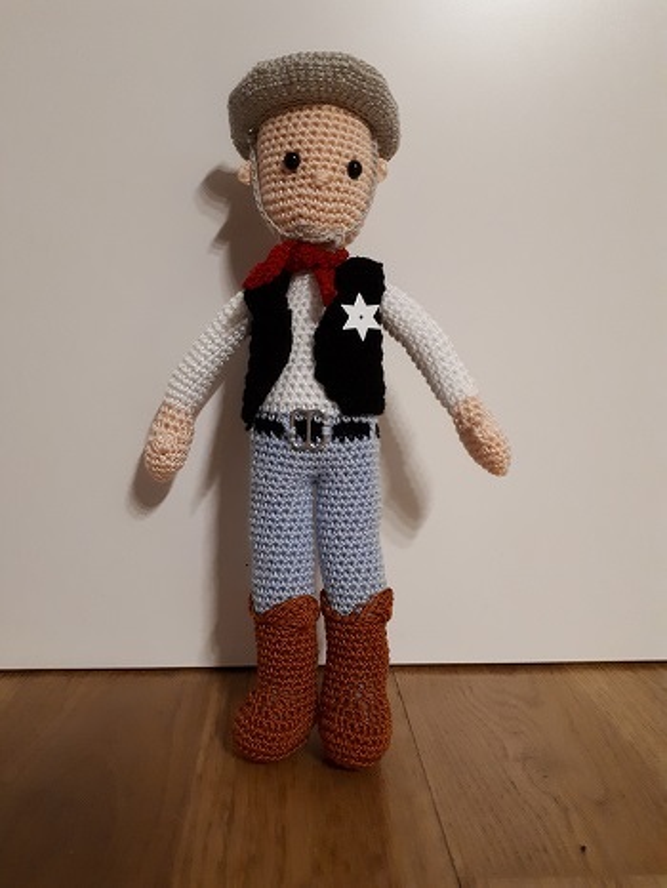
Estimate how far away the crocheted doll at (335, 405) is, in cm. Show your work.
Edges: (291, 55), (371, 764)
Real size ≈ 34.4 cm
Size in pixels = √((371 - 291)² + (764 - 55)²) = 713 px
Focal length ≈ 690 px
Depth = focal length · real size / size in pixels = 690 · 34.4 / 713 = 33.3 cm
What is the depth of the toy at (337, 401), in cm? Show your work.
Edges: (287, 56), (368, 765)
Real size ≈ 34.4 cm
Size in pixels = √((368 - 287)² + (765 - 56)²) = 714 px
Depth = focal length · real size / size in pixels = 690 · 34.4 / 714 = 33.2 cm
